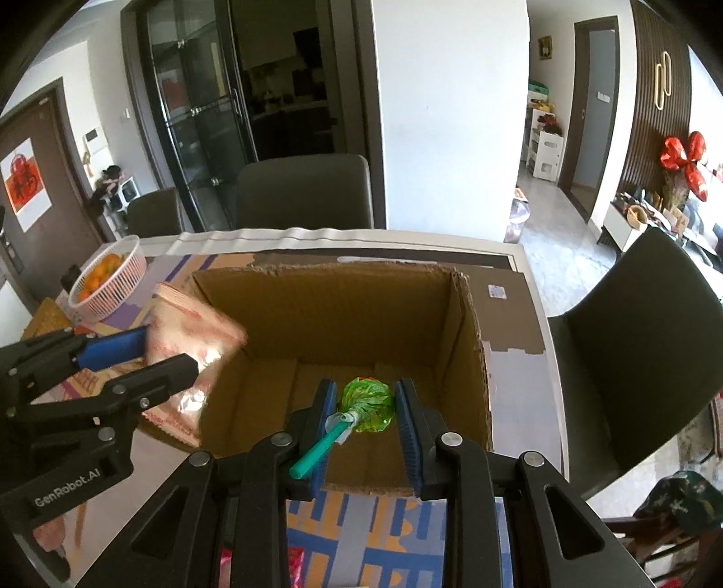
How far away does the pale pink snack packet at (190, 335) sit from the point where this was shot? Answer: It's about 5.4 inches away.
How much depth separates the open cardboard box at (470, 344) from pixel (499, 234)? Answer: I'd say 42.3 inches.
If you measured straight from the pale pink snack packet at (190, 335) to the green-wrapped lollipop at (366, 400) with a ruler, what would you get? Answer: Just about 4.2 inches.
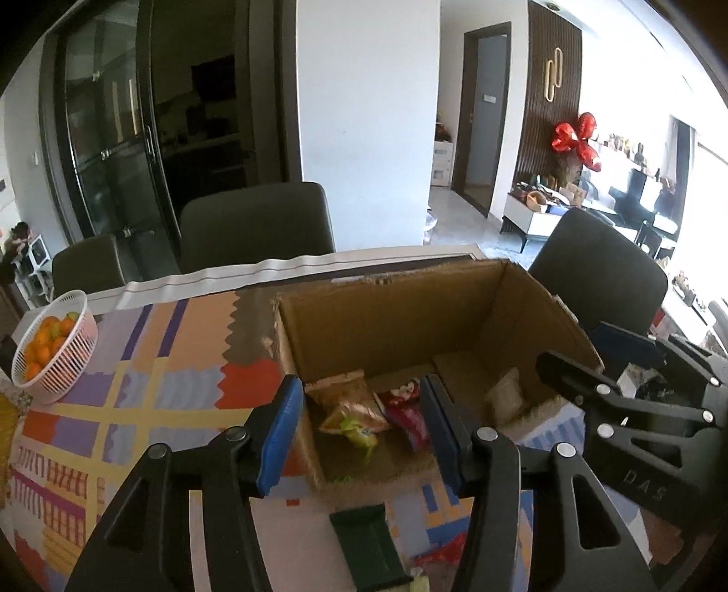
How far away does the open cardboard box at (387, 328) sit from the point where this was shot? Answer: It's about 10.5 inches away.
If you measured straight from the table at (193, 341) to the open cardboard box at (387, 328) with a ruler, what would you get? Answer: Just about 11.9 inches.
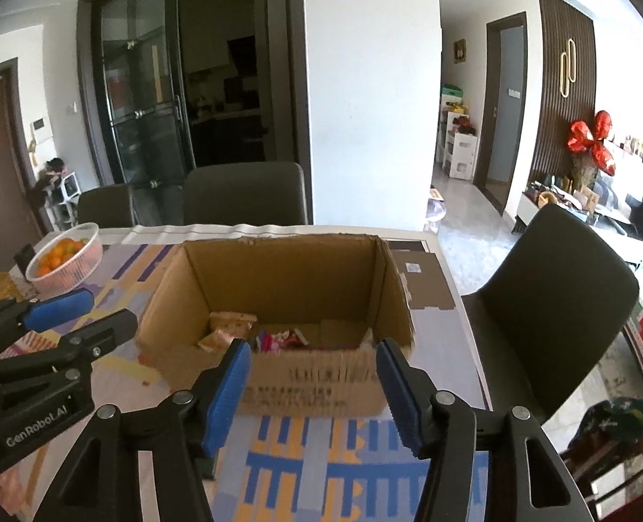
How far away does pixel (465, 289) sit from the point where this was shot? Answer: It's about 59.8 inches away.
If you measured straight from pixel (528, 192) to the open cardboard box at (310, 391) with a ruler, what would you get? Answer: Just about 93.5 inches.
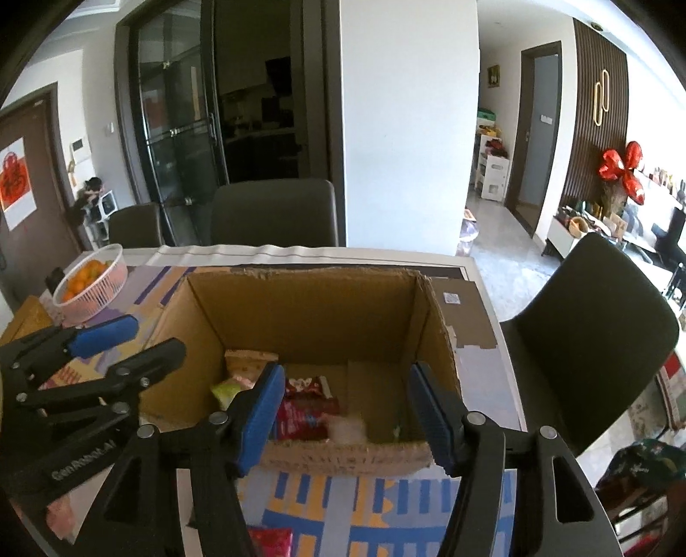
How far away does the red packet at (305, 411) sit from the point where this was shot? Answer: It's about 10.5 inches away.
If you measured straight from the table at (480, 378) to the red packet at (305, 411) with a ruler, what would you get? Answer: Just about 8.9 inches.
